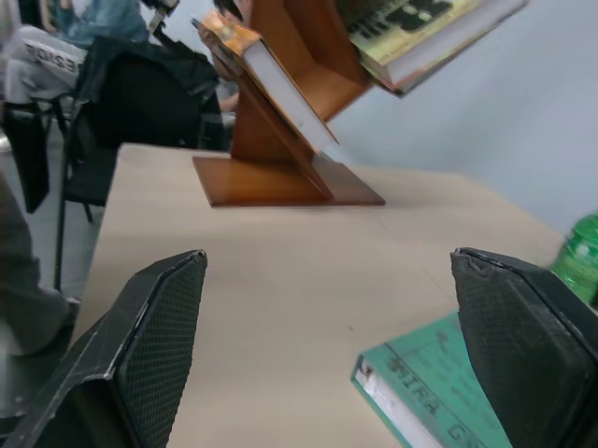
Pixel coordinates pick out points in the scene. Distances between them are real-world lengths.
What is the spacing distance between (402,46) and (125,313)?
419 millimetres

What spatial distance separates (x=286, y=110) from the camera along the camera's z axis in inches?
17.15

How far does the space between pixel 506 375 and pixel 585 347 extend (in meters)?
0.019

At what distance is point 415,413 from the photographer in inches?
10.05

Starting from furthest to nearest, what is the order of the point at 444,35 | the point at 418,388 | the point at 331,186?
1. the point at 331,186
2. the point at 444,35
3. the point at 418,388

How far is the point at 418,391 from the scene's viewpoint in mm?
270

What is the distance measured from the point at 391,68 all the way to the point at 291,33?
228 millimetres

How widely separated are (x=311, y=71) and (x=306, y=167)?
16.4 cm

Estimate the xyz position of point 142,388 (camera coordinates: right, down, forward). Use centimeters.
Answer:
(-2.6, 2.9, 6.3)

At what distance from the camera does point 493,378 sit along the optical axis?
0.258 feet

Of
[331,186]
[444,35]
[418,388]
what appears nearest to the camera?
[418,388]

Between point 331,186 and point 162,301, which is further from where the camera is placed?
point 331,186

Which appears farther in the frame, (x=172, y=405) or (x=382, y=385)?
(x=382, y=385)

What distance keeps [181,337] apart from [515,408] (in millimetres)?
71

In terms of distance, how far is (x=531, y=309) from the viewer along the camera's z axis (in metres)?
0.068

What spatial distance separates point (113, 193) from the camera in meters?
0.507

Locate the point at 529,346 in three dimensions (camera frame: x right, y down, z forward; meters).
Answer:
(0.044, 0.023, 0.068)

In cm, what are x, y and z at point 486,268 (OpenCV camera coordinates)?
(4.5, 1.1, 8.5)

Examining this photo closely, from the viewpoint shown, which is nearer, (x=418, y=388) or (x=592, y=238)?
(x=418, y=388)

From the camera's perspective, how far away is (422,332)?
1.072 feet

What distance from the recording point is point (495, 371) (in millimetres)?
78

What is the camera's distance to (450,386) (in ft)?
0.918

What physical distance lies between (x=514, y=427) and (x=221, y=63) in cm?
50.8
